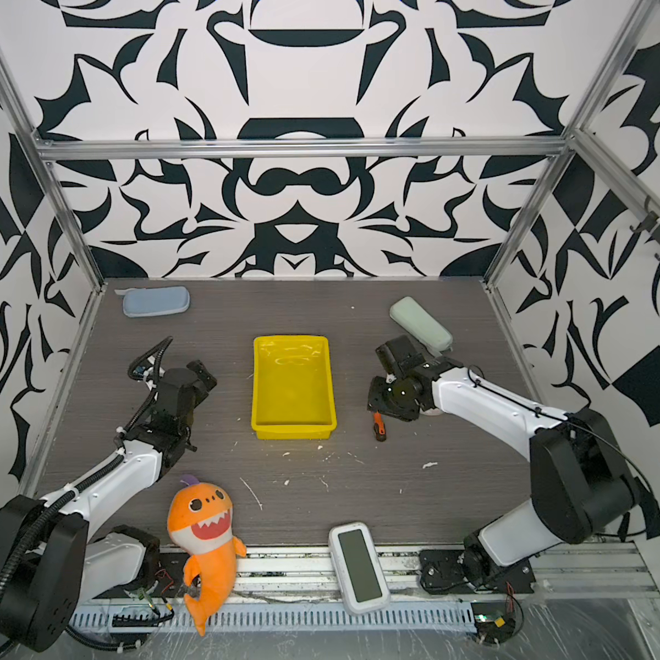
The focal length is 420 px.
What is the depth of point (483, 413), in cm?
56.4
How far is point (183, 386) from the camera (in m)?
0.676
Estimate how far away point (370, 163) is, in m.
1.009
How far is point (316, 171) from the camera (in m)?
1.020
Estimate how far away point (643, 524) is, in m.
0.766
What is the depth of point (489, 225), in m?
1.146
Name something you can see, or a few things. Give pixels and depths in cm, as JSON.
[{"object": "blue glasses case", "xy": [155, 301], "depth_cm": 114.6}, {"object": "orange shark plush toy", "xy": [200, 518], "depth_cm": 73.3}, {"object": "yellow plastic bin", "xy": [293, 397], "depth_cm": 99.3}, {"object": "aluminium frame rail", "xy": [42, 149], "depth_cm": 93.9}, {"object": "white slotted cable duct", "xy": [179, 620], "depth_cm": 71.3}, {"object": "white digital timer", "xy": [365, 588], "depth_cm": 70.0}]
